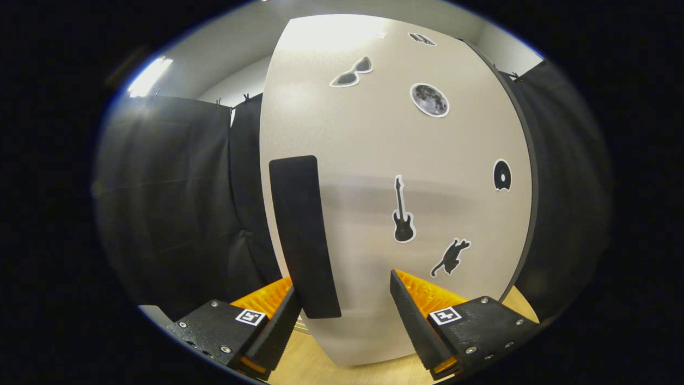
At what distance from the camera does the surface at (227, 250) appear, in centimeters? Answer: ~81.6 centimeters
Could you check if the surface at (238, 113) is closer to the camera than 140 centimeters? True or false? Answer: True
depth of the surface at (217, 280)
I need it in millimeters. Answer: ~713 millimeters
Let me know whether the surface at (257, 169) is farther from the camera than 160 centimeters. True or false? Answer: False
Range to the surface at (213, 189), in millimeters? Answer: ~835 millimeters
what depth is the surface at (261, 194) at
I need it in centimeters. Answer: ~90.2 centimeters
